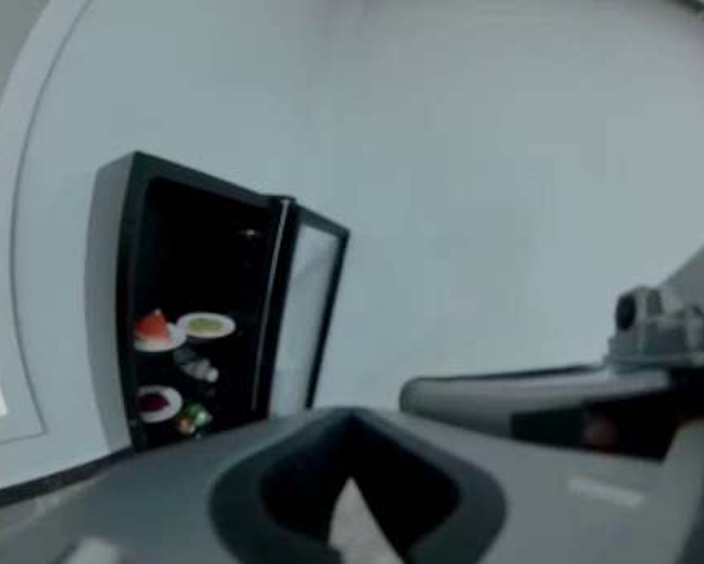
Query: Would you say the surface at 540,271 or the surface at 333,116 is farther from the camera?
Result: It's the surface at 333,116.
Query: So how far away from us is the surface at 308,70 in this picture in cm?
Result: Around 96.3 centimeters.
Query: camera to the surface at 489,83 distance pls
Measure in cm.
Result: About 73.2 centimeters from the camera.
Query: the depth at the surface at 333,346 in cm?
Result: Around 101.3 centimeters.
